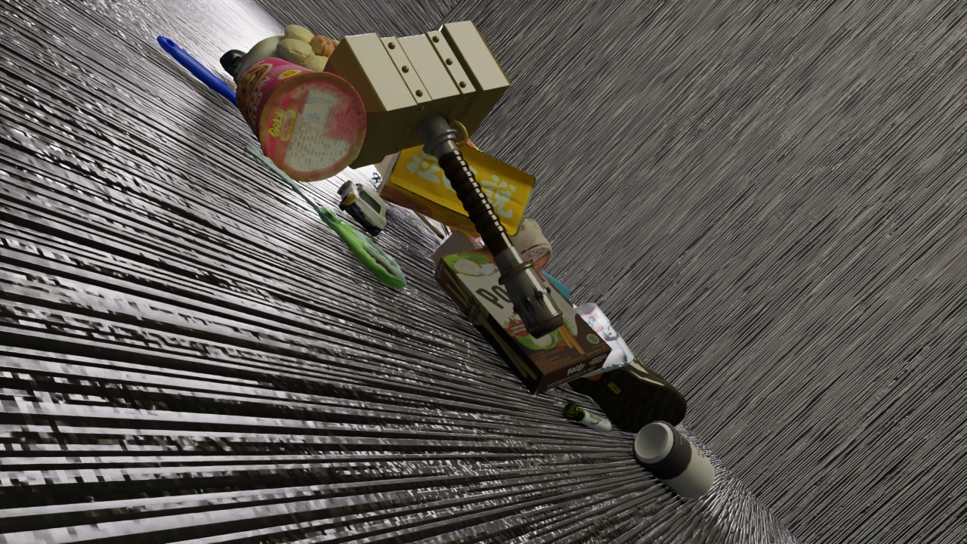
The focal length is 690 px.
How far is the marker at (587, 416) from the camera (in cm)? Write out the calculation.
Edges: (563, 408), (611, 430)
Physical span across the view: about 5.9 cm
Span in pixels = sqrt((611 - 563)^2 + (430 - 408)^2) = 53 px
Distance from the camera = focal length * physical span / span in pixels = 690 * 5.9 / 53 = 76.8 cm
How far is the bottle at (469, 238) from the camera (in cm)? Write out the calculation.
Edges: (451, 231), (484, 245)
Physical span across the view: about 5.8 cm
Span in pixels = sqrt((484 - 451)^2 + (245 - 231)^2) = 36 px
Distance from the camera = focal length * physical span / span in pixels = 690 * 5.8 / 36 = 111.2 cm
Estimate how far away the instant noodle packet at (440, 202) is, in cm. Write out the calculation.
Edges: (378, 163), (521, 223)
Physical span across the view: about 19.9 cm
Span in pixels = sqrt((521 - 378)^2 + (223 - 163)^2) = 155 px
Distance from the camera = focal length * physical span / span in pixels = 690 * 19.9 / 155 = 88.6 cm
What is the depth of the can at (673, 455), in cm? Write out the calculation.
Edges: (640, 429), (708, 491)
Physical span across the view: about 12.0 cm
Span in pixels = sqrt((708 - 640)^2 + (491 - 429)^2) = 92 px
Distance from the camera = focal length * physical span / span in pixels = 690 * 12.0 / 92 = 90.0 cm
